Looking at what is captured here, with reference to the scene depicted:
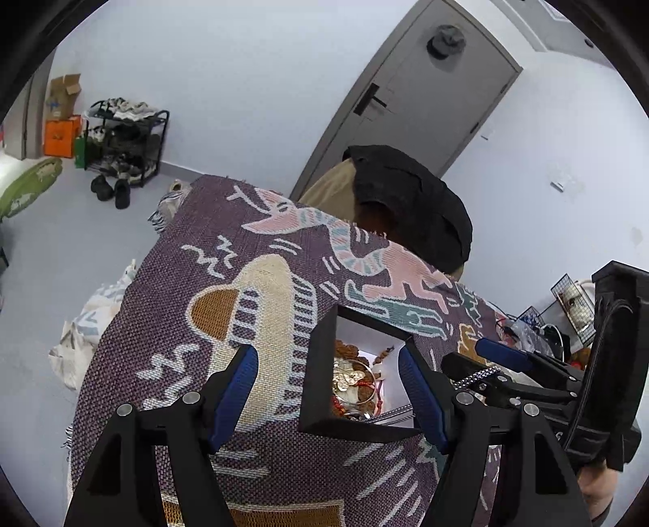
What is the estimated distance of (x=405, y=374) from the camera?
107 millimetres

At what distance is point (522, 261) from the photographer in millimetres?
916

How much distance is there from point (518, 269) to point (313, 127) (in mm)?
1413

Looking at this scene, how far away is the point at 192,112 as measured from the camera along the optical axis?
1.152 meters

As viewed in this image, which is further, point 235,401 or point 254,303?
point 254,303

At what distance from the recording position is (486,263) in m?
1.118

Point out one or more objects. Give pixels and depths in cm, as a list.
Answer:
- patterned purple cloth (170, 308): 20.7 cm

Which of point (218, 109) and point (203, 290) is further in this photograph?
point (218, 109)

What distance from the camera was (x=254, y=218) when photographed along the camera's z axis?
36.3cm

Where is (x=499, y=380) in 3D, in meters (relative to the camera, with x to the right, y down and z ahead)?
(0.105, 0.060, 0.117)

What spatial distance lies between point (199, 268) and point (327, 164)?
4.964 feet

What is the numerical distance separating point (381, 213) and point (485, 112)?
1526mm

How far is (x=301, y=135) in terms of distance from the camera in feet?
4.535

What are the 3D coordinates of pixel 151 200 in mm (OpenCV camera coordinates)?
(-1109, -519, 1234)

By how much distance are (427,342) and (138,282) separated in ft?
1.338

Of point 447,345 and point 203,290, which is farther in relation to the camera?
point 447,345

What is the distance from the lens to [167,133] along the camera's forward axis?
121.4cm

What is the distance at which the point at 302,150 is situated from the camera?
57.57 inches
